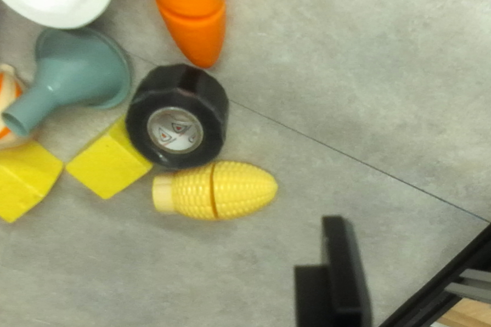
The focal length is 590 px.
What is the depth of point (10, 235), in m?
0.448
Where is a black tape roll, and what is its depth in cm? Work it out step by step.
Pixel: (179, 106)
Edge pixels: (164, 166), (192, 67)
Span in the image = √((192 − 164)² + (166 − 67)²) = 103 px
Physical span ≈ 6.1 cm
Depth = focal length × physical span / span in the image = 590 × 6.1 / 103 = 34.9 cm
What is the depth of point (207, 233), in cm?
43.9
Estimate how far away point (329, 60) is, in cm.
33.9
